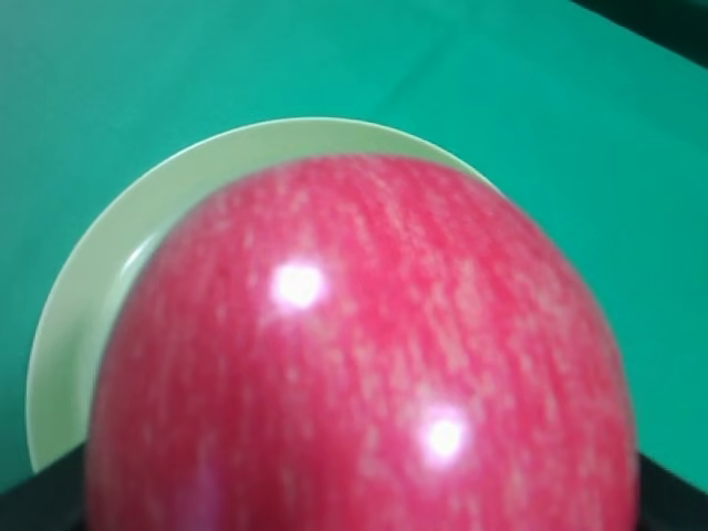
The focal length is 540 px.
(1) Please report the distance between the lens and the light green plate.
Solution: 20.1 centimeters
